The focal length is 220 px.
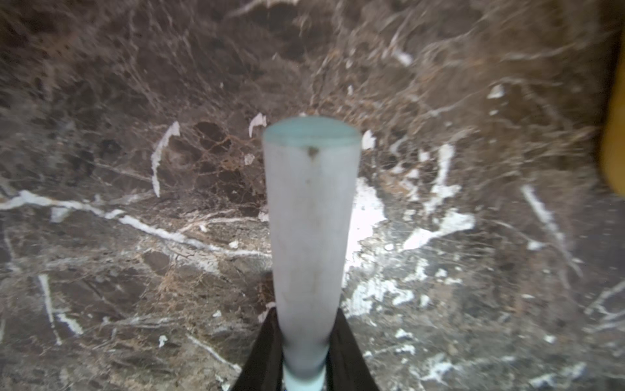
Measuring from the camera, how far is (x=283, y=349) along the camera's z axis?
0.245 feet

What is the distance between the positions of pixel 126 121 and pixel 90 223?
0.208ft

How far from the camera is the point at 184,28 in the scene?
10.5 cm

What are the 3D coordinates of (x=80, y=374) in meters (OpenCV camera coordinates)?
(-0.168, 0.127, 0.163)

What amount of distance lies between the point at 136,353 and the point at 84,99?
0.161 meters

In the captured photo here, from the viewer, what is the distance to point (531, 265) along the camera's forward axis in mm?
148

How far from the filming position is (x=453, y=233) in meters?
0.140

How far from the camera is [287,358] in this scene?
2.98 inches

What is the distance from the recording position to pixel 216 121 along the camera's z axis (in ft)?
0.385

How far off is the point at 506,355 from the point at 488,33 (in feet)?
0.697

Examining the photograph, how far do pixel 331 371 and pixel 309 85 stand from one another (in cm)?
11.5

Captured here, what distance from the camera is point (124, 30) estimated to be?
0.105 meters

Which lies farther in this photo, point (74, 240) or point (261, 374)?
point (74, 240)

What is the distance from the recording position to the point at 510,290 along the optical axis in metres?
0.153

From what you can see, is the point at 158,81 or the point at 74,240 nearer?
the point at 158,81

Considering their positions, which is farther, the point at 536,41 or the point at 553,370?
the point at 553,370

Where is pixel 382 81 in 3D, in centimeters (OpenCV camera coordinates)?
(4.0, -5.5, 11.4)

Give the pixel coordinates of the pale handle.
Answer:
(311, 220)
